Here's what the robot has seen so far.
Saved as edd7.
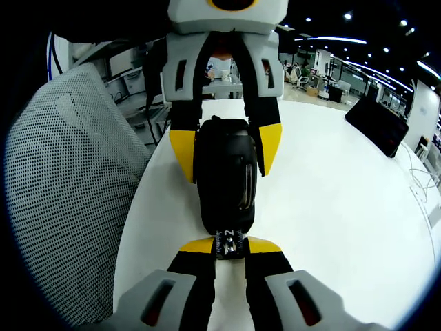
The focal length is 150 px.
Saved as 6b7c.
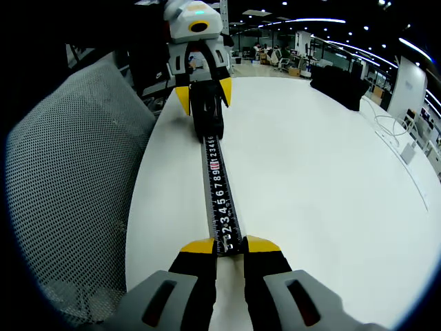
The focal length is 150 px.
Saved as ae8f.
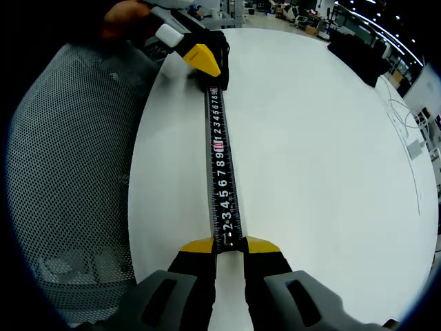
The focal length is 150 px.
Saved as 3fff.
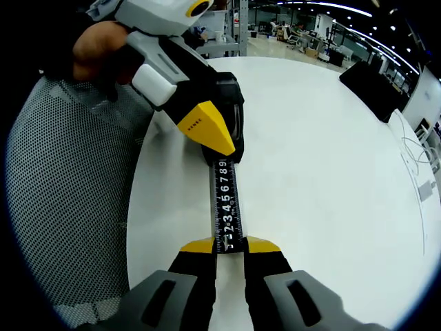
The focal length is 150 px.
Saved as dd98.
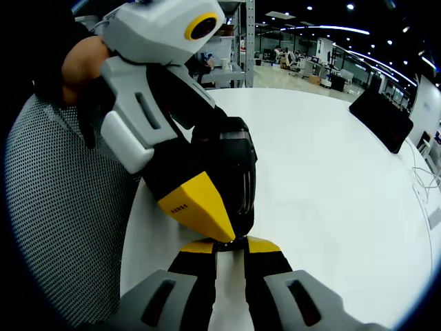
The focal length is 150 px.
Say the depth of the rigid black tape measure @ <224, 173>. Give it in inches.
Around 3.6 inches.
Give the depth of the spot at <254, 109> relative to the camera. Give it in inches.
Around 11.6 inches.
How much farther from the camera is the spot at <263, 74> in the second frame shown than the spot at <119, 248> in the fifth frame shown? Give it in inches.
114.9 inches.
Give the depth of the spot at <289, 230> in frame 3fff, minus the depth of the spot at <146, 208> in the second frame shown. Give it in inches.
-1.1 inches.
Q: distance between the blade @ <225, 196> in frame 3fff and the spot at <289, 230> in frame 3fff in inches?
Around 2.8 inches.
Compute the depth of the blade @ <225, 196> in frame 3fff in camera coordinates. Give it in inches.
Around 5.3 inches.
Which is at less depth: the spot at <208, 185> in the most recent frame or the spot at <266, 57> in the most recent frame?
The spot at <208, 185> in the most recent frame.
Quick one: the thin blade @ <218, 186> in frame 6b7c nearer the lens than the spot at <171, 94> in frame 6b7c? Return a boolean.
True
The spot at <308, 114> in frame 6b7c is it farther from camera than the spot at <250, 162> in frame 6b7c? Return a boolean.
True
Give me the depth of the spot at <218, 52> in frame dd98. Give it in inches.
Around 32.0 inches.
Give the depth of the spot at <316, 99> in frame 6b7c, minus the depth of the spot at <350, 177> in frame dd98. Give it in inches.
7.6 inches.
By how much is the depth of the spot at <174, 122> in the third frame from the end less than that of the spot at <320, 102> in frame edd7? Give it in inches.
104.1 inches.
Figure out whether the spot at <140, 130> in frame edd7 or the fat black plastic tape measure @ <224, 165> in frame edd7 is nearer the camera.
The fat black plastic tape measure @ <224, 165> in frame edd7.
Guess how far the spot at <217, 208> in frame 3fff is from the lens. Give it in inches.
Around 5.1 inches.
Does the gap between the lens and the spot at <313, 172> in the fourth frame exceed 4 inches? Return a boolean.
True
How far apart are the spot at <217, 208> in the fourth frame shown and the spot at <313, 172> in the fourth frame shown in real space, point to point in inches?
Around 4.7 inches.
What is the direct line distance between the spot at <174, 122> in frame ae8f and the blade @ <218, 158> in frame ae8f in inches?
Around 3.5 inches.
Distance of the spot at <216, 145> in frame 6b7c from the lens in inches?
Around 7.9 inches.
